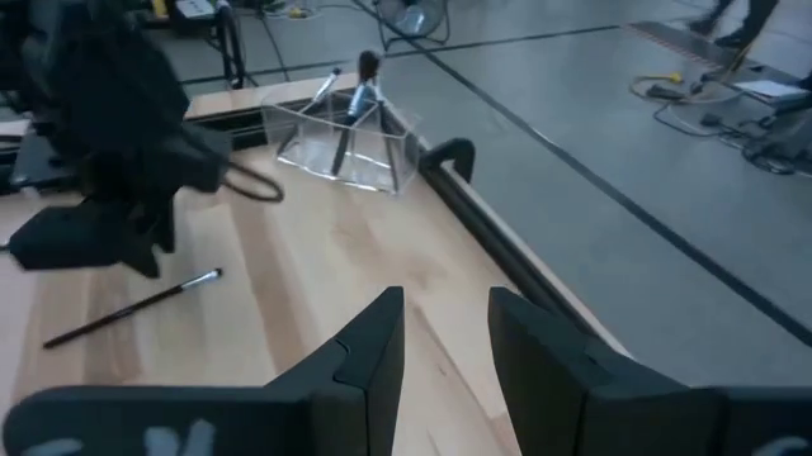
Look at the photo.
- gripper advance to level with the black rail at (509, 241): 29 centimetres.
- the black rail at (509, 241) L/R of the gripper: Right.
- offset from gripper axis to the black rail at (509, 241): Right 9 centimetres, then down 10 centimetres.
